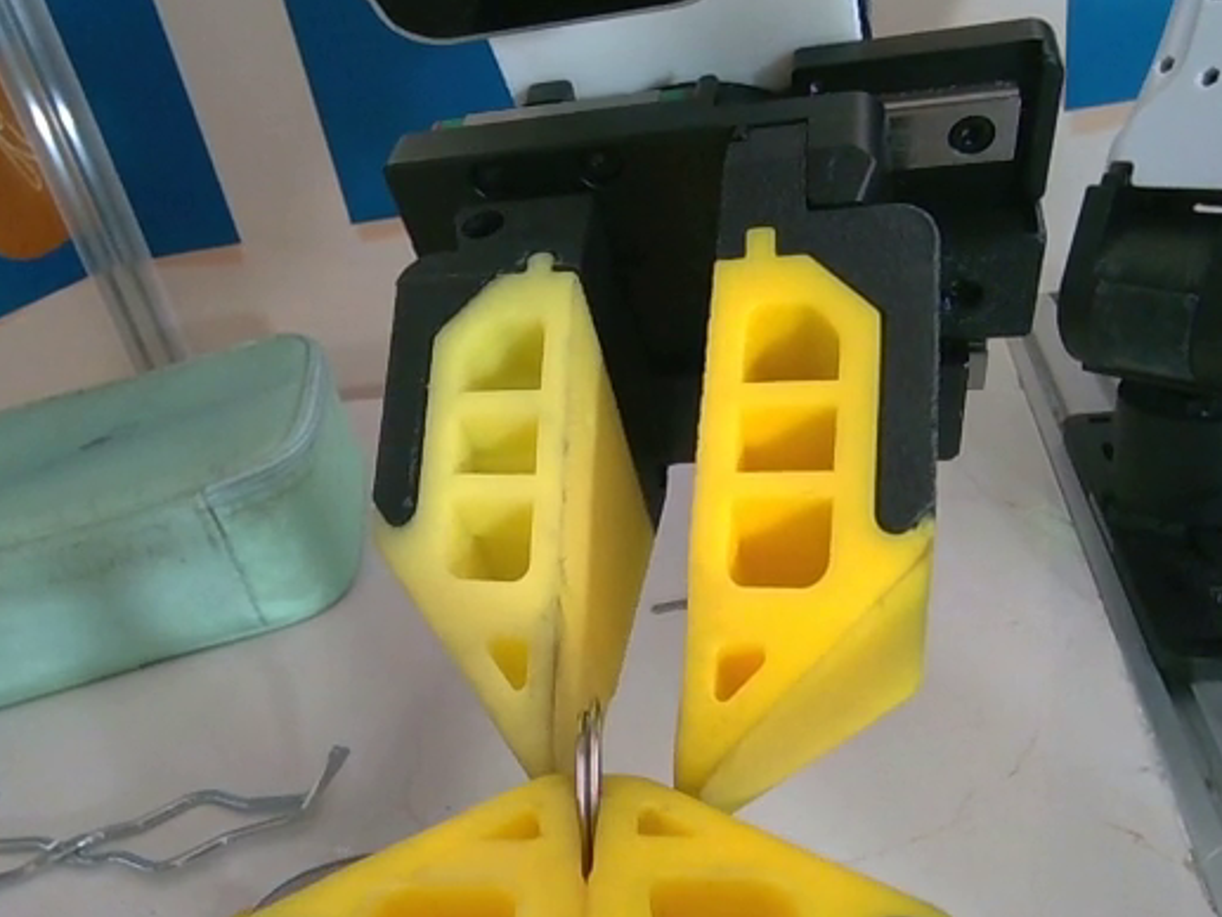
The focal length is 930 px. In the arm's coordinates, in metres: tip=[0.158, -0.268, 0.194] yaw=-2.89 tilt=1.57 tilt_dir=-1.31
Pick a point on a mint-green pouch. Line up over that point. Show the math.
Mint-green pouch: at (79, 532)
Where the gripper would land: below the image
Gap right in the image ≈ -0.271 m
Gap up in the image ≈ 0.320 m
Image right, in the arm's axes = (cos(yaw), sin(yaw)) = (cos(-2.89), sin(-2.89)) = (-0.969, -0.249)
Image up, in the arm's axes = (-sin(yaw), cos(yaw)) = (0.249, -0.969)
Move = gap right × image right + gap up × image up = -0.271 × (-0.969, -0.249) + 0.320 × (0.249, -0.969) = (0.342, -0.243) m
Target = tip + move = (0.158, -0.268) + (0.342, -0.243) = (0.500, -0.511) m
Length of the move = √(0.342² + (-0.243)²) = 0.420 m
Lined up to begin with (within 0.02 m)? 0.420 ≥ 0.02, so no
